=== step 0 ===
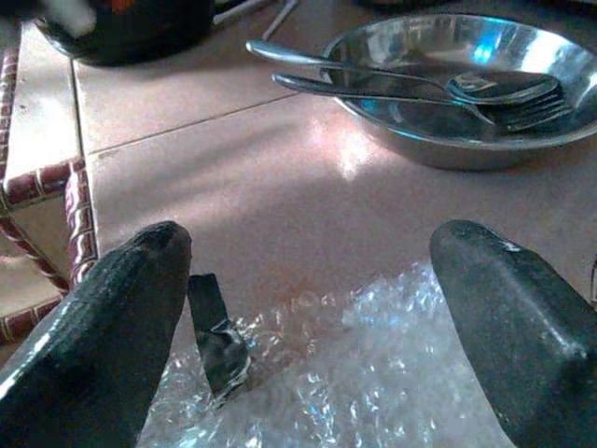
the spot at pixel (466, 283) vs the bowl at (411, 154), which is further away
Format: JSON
{"estimate": "bowl at (411, 154)"}
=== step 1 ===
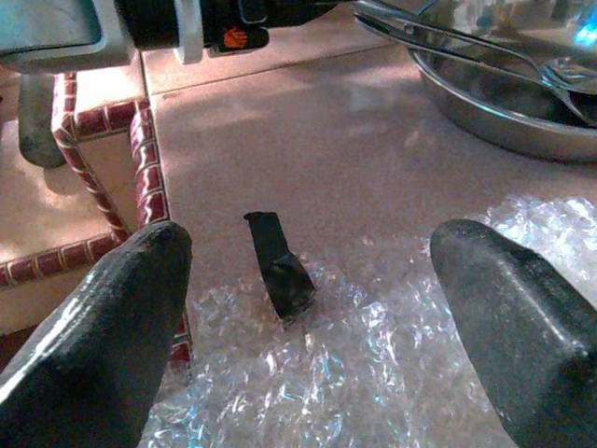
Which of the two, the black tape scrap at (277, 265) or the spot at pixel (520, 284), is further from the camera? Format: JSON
{"estimate": "black tape scrap at (277, 265)"}
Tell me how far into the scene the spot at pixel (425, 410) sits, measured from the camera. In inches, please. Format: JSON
{"estimate_in": 4.0}
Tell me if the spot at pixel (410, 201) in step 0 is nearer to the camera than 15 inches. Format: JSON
{"estimate": true}
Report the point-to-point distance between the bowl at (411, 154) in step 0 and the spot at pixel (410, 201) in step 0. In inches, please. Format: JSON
{"estimate_in": 1.1}
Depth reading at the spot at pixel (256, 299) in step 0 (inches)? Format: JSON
{"estimate_in": 6.2}
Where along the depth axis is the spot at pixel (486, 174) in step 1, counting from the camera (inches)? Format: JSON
{"estimate_in": 7.1}
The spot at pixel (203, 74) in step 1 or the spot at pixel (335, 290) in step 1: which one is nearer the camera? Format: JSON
{"estimate": "spot at pixel (335, 290) in step 1"}
